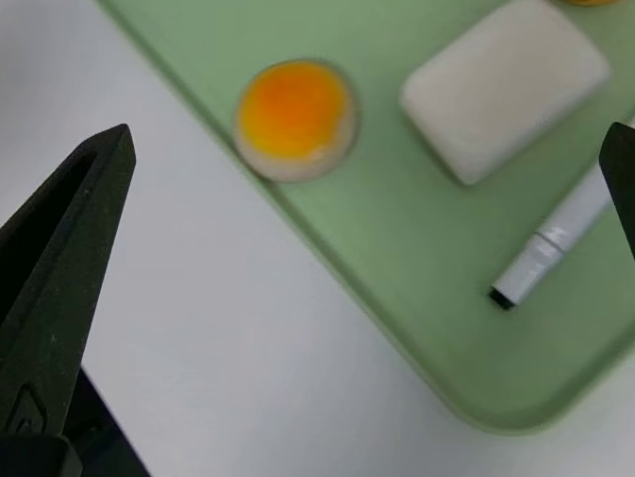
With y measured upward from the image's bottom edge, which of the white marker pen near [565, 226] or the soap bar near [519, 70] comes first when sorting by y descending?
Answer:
the soap bar
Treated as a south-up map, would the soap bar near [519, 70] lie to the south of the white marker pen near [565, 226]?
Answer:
yes
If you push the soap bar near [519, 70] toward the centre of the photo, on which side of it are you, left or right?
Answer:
right
